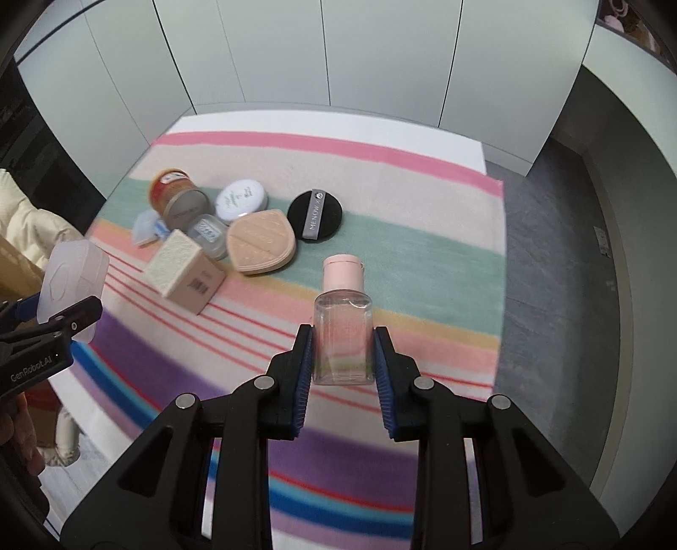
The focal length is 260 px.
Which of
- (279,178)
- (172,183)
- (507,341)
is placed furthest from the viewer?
(507,341)

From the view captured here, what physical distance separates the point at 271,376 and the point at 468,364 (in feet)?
0.566

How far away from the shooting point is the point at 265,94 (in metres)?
1.010

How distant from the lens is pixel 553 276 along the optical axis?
26.97 inches

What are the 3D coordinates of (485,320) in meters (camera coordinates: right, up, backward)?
(0.128, -0.047, -0.200)

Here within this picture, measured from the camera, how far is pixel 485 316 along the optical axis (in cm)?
20.1

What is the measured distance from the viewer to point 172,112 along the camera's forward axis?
3.438 feet

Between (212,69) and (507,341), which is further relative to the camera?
(212,69)

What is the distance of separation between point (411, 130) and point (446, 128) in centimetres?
75.0

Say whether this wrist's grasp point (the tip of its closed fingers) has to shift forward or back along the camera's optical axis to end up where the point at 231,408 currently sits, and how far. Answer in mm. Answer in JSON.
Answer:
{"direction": "back", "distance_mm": 67}

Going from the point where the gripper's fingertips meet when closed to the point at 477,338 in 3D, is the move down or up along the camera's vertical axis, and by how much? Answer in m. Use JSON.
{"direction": "down", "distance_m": 0.025}

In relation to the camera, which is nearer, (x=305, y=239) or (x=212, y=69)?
(x=305, y=239)

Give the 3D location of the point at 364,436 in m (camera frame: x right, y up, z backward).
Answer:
(0.018, -0.128, -0.167)

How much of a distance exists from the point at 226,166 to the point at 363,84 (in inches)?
32.67

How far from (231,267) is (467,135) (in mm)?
1030

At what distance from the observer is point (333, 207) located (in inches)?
9.55

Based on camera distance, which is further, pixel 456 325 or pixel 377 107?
pixel 377 107

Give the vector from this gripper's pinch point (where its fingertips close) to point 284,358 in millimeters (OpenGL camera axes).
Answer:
(-22, 2, 38)

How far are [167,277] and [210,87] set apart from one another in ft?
4.569

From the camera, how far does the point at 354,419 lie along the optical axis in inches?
6.81

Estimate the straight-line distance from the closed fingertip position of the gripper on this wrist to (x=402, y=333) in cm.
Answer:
8.9

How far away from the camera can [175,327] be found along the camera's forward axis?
209mm

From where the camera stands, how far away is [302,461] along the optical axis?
158 mm

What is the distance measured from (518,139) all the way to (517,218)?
12.76 inches

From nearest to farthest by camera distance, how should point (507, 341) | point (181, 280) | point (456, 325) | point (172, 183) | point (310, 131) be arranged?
point (181, 280)
point (456, 325)
point (172, 183)
point (310, 131)
point (507, 341)

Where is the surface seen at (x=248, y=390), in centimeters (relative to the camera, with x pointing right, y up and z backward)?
(-2.8, -3.9, -7.1)

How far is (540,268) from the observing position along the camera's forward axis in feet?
2.304
